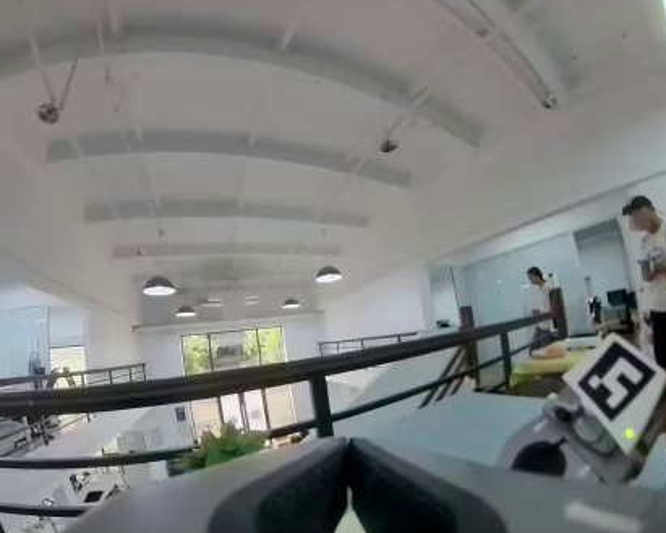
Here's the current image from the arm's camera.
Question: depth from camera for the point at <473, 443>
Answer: 48 cm.

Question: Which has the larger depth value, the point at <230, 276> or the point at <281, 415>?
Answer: The point at <230, 276>.

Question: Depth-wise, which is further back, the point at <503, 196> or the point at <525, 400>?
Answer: The point at <503, 196>.

